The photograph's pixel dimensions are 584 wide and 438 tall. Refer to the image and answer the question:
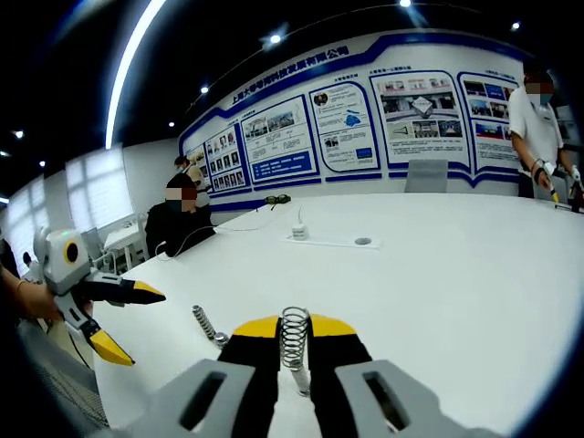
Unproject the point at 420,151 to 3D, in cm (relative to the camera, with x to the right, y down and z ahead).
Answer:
(128.9, -76.1, 157.2)

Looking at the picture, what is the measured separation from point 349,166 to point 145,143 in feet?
15.025

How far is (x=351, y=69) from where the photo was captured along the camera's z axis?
1.559 meters

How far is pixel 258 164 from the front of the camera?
2801 millimetres

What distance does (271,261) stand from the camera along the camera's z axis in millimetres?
435

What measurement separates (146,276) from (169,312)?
281mm

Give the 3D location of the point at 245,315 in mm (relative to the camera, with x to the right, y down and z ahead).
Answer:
(-78, 139, 269)

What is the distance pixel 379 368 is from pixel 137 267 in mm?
791

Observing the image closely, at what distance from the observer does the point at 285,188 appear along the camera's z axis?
2714mm

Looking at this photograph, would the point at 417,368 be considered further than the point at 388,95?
No

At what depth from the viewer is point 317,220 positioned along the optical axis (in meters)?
0.676

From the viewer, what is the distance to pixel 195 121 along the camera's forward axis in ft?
10.775

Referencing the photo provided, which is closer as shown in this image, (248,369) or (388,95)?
(248,369)

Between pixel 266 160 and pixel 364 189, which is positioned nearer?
pixel 364 189

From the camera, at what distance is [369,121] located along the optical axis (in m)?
1.744

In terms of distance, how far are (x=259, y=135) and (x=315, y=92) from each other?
1.059 m

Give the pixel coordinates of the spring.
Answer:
(294, 336)

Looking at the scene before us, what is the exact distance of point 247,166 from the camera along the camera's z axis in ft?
9.650
